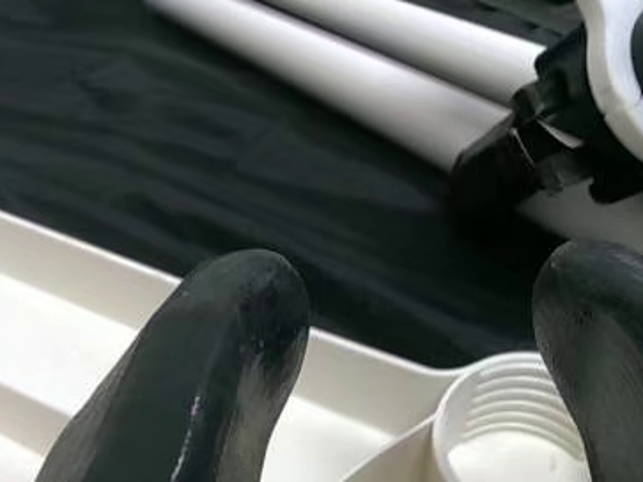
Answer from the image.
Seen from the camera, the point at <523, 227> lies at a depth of 30 cm.
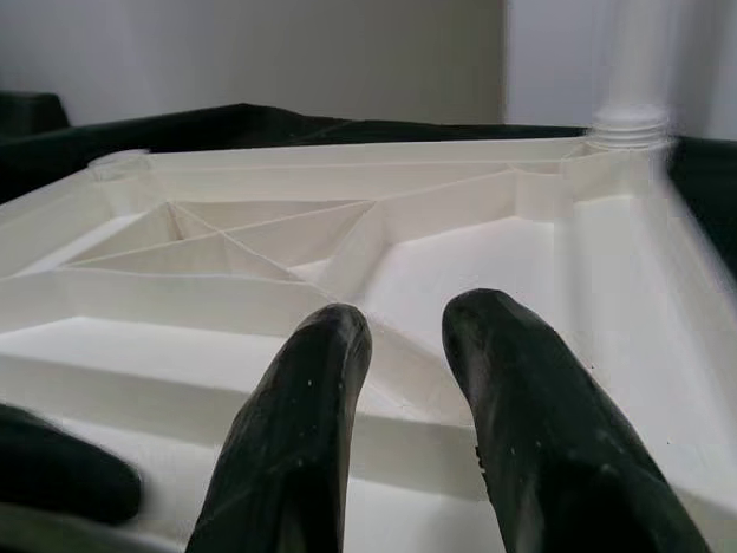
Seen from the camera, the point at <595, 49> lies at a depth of 39 cm.
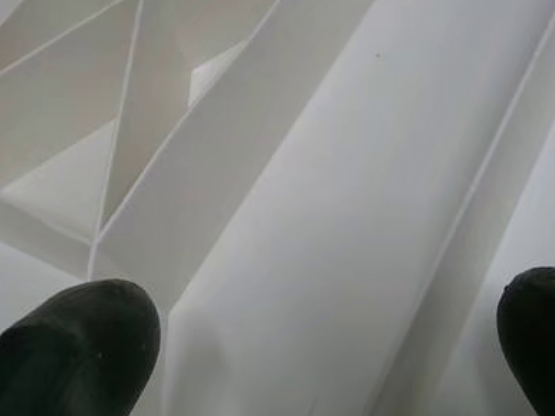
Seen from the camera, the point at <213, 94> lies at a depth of 15 cm.
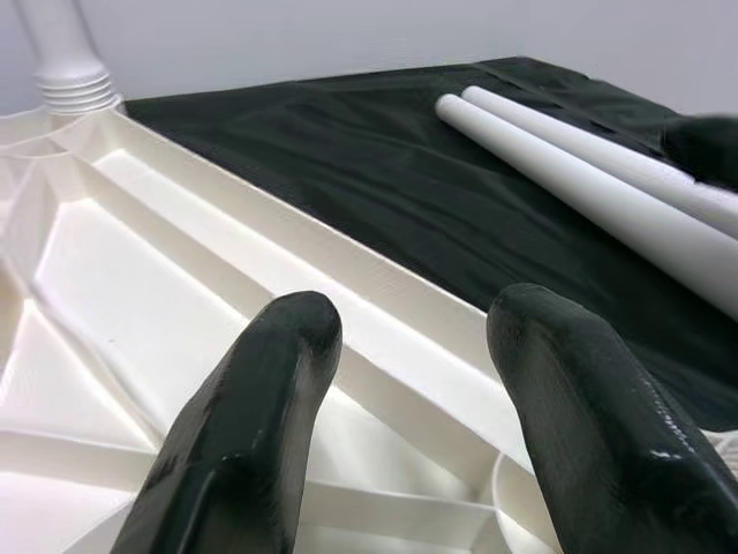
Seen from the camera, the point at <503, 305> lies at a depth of 9 cm.
